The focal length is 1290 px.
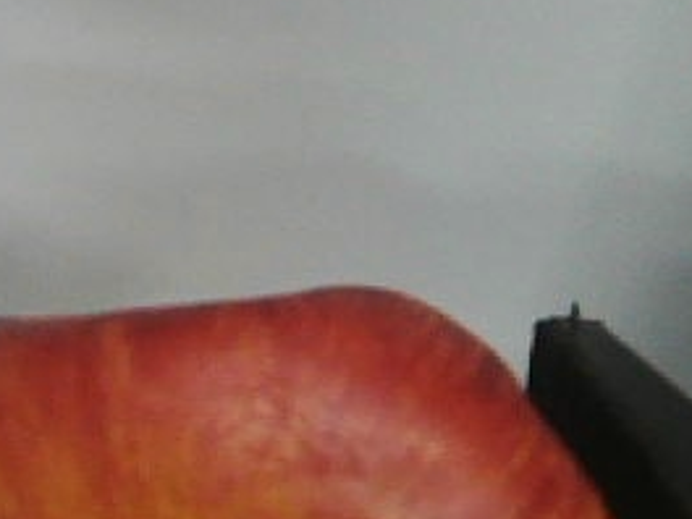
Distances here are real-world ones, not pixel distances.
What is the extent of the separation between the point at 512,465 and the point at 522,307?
0.104 meters

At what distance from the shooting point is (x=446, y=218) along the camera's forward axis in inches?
7.24

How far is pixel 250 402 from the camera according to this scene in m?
0.093

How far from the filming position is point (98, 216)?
0.569 feet

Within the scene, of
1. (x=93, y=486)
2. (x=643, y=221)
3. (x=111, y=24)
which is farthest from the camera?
(x=643, y=221)

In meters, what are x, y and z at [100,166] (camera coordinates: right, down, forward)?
(-0.032, -0.012, 0.169)

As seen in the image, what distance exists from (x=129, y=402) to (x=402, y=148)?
9.0 centimetres

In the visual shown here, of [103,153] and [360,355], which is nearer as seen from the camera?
[360,355]

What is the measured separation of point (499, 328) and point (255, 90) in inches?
2.23

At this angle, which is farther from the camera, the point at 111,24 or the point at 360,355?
the point at 111,24

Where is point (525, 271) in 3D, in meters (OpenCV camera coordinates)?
(0.026, 0.001, 0.191)

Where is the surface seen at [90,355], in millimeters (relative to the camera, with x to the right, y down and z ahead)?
(-18, 7, 94)

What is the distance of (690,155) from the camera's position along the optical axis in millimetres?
180

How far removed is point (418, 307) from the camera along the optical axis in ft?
0.345

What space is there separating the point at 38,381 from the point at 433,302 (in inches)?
4.23

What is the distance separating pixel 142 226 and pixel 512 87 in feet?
0.174

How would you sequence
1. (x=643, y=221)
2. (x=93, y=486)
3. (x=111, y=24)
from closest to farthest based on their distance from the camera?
(x=93, y=486) → (x=111, y=24) → (x=643, y=221)

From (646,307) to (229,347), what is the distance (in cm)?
11.3

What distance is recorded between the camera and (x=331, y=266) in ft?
0.616

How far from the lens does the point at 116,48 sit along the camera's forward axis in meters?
0.160

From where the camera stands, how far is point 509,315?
197mm

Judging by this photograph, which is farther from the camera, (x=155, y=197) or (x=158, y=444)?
(x=155, y=197)

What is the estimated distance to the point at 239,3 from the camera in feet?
0.521
